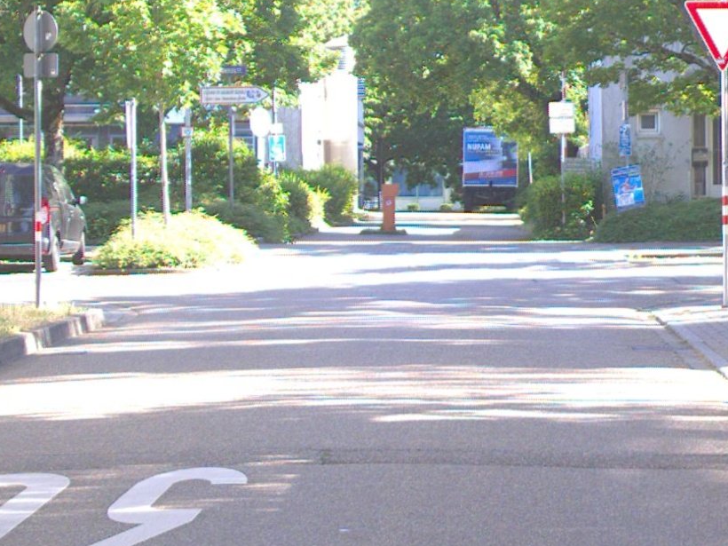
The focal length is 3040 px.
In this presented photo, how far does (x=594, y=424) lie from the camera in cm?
1797

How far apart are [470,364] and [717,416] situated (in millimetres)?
4379

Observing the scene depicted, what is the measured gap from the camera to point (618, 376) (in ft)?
70.4

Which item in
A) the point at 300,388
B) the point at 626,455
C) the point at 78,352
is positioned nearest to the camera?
the point at 626,455

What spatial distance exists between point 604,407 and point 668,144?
165ft

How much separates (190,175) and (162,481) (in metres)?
48.0

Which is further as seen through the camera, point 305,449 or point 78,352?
point 78,352

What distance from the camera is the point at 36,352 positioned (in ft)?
81.7

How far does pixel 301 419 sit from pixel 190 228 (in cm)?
3210

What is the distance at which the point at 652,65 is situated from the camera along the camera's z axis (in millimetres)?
64058

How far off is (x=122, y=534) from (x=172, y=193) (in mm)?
47968

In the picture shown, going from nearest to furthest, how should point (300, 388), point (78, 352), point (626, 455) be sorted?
point (626, 455), point (300, 388), point (78, 352)

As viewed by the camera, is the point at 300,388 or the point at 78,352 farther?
the point at 78,352

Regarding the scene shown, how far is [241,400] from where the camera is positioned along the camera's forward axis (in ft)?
64.4

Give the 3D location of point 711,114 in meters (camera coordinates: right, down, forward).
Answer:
(7.92, -3.59, 68.98)

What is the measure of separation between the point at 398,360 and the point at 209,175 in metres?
39.6

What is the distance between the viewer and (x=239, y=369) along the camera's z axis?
22426 millimetres

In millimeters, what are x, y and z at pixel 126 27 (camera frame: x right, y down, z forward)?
(-3941, -4042, 50659)

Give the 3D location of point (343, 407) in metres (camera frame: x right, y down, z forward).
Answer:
(-0.13, 0.83, 18.79)

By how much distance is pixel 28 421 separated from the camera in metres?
18.6

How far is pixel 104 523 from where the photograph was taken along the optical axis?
13.2 meters

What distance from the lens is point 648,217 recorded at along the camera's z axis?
192 feet
